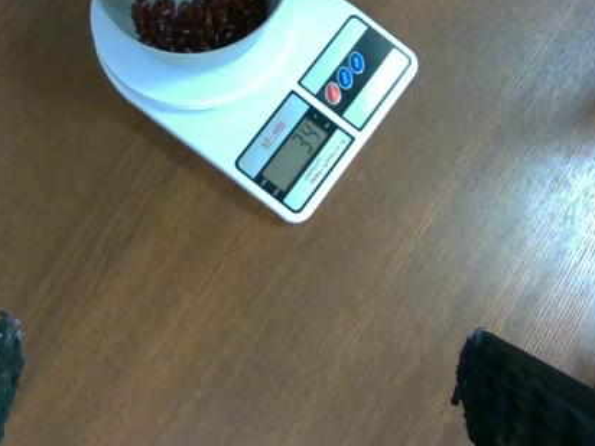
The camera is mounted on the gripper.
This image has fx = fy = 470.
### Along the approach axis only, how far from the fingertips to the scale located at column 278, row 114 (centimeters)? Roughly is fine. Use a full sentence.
Along where the gripper points, the separation between its tips and the scale located at column 278, row 114 is 24 centimeters.

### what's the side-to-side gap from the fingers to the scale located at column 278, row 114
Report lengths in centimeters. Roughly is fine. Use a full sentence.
The off-center distance of the scale located at column 278, row 114 from the gripper centerline is 2 centimeters right.

